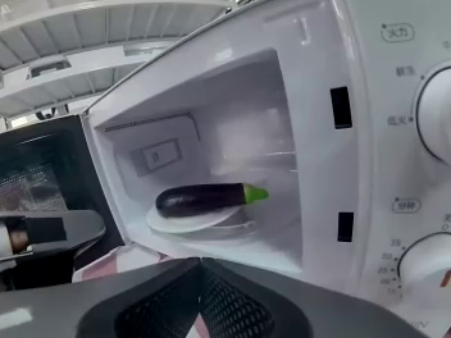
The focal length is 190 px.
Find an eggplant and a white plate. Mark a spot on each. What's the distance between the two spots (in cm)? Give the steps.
Eggplant: pixel (186, 200), depth ≈ 26.1 cm
White plate: pixel (169, 225), depth ≈ 25.2 cm
Gap in the image plane ≈ 4.0 cm
Depth gap = 26.1 - 25.2 = 0.9 cm
Total distance = √(gap in the image plane² + depth gap²) = √(4.0² + 0.9²) = 4.1 cm
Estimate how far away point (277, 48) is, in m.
0.103
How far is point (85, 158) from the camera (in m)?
0.276
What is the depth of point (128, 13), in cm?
110.8
